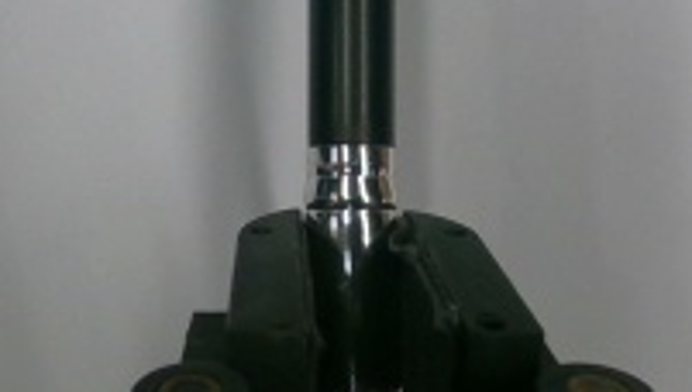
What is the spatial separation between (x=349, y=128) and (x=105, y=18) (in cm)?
6.8

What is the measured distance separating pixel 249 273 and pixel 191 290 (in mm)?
62

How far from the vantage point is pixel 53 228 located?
134 millimetres

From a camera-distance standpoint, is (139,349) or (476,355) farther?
(139,349)

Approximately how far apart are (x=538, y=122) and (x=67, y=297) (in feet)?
0.31

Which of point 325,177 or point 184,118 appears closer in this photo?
point 325,177

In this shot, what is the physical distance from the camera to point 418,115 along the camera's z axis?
143 mm

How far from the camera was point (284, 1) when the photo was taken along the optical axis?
0.14 m

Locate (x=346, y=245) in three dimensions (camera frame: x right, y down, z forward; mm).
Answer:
(0, 6, 87)

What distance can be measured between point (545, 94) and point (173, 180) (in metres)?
0.07

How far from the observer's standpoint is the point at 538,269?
5.86 inches

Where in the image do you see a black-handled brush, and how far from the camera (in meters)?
(352,8), 0.087 meters

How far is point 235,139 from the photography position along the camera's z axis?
13.8 cm

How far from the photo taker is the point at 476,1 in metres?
0.14

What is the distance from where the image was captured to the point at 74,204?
5.27 inches

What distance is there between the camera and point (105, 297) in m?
0.14

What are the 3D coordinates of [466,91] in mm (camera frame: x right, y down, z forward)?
(22, -20, 144)
